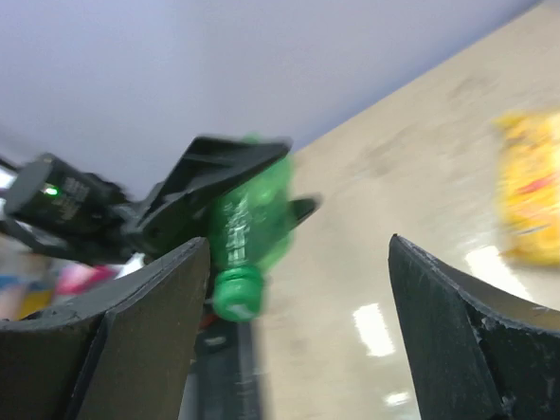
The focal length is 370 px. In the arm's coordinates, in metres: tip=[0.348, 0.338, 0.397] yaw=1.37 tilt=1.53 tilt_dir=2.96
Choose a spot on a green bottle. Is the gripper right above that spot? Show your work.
Green bottle: at (252, 221)
Spot straight below the gripper: (497, 392)
Error right in the picture ≈ -0.071 m
Error up in the picture ≈ 0.064 m
Picture right, in the arm's axes = (cos(yaw), sin(yaw)) = (cos(1.37), sin(1.37)) = (0.199, 0.980)
Picture up, in the arm's axes = (-sin(yaw), cos(yaw)) = (-0.980, 0.199)
Move = error right × picture right + error up × picture up = -0.071 × (0.199, 0.980) + 0.064 × (-0.980, 0.199) = (-0.077, -0.057) m
Target = tip + move = (0.348, 0.338) + (-0.077, -0.057) = (0.271, 0.281) m
Distance to move = √((-0.077)² + (-0.057)²) = 0.096 m
Lined up (within 0.02 m)? 0.096 ≥ 0.02, so no
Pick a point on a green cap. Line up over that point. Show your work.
Green cap: at (238, 286)
Spot straight below the gripper: (497, 392)
Error right in the picture ≈ -0.073 m
Error up in the picture ≈ 0.016 m
Picture right, in the arm's axes = (cos(yaw), sin(yaw)) = (cos(1.37), sin(1.37)) = (0.199, 0.980)
Picture up, in the arm's axes = (-sin(yaw), cos(yaw)) = (-0.980, 0.199)
Move = error right × picture right + error up × picture up = -0.073 × (0.199, 0.980) + 0.016 × (-0.980, 0.199) = (-0.030, -0.068) m
Target = tip + move = (0.348, 0.338) + (-0.030, -0.068) = (0.318, 0.270) m
Distance to move = √((-0.030)² + (-0.068)²) = 0.074 m
Already lined up (within 0.02 m)? 0.074 ≥ 0.02, so no
